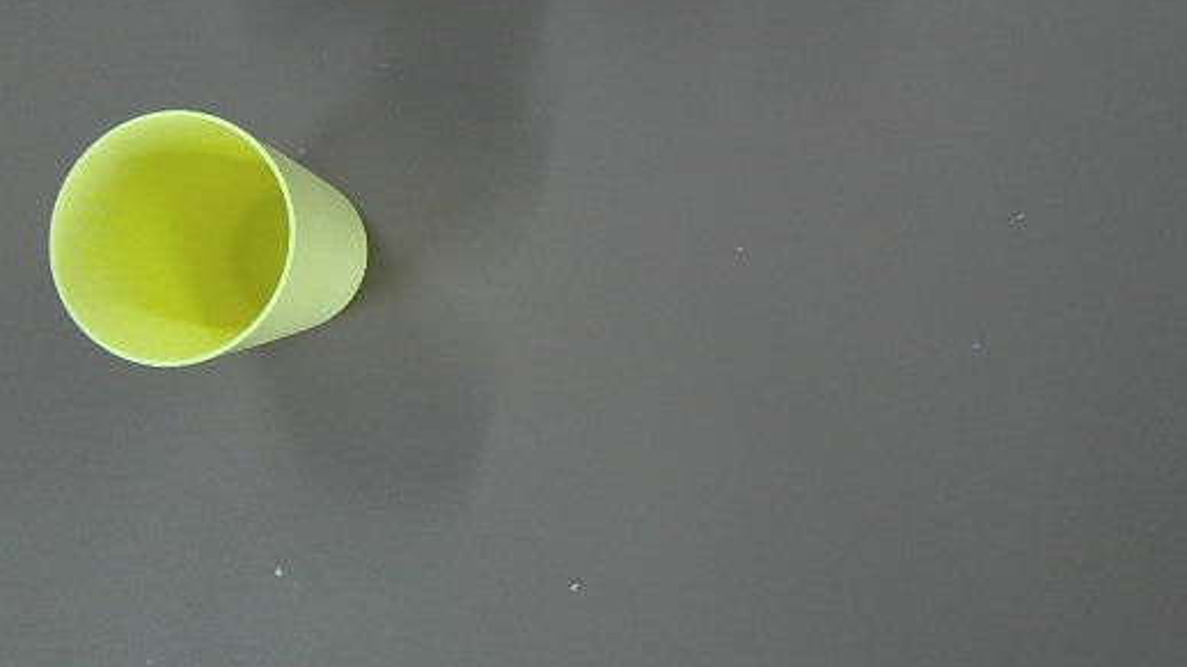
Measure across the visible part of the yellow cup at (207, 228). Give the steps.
Actual span ≈ 9.0 cm
Edge pixels: (51, 274), (339, 190)
Span in the image = √((339 - 51)² + (274 - 190)²) = 300 px
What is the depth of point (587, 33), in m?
0.39
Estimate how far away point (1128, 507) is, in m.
0.37
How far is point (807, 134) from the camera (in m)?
0.39
